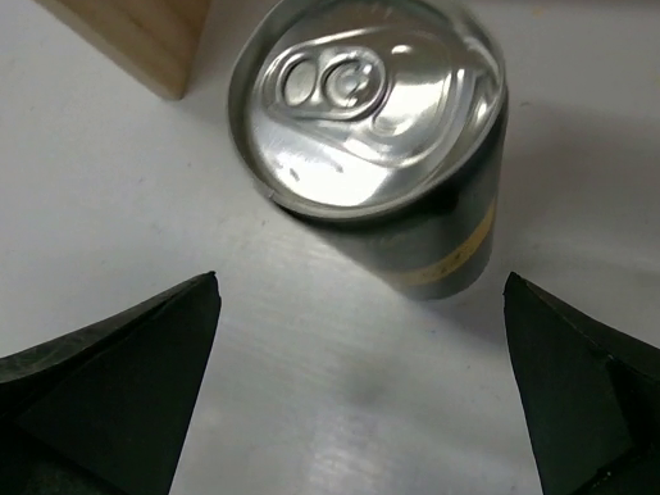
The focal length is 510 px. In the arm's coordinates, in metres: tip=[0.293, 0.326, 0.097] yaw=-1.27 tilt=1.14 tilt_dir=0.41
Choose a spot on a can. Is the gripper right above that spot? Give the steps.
Can: at (368, 98)
Going straight down, the gripper lands at: (410, 313)
Offset right in the picture ~ 0.019 m, after correcting for the viewing angle (in raw pixels, the point is left of the landing spot)
Offset up in the picture ~ 0.028 m
Picture right, in the arm's axes = (cos(yaw), sin(yaw)) = (cos(-1.27), sin(-1.27)) = (0.296, -0.955)
Picture up, in the arm's axes = (-sin(yaw), cos(yaw)) = (0.955, 0.296)
Move = offset right * picture right + offset up * picture up = 0.019 * (0.296, -0.955) + 0.028 * (0.955, 0.296) = (0.032, -0.010) m
New position = tip + move = (0.293, 0.326) + (0.032, -0.010) = (0.325, 0.316) m
Distance to move = sqrt(0.032**2 + (-0.010)**2) = 0.034 m
Lined up (within 0.02 m)? 0.034 >= 0.02, so no
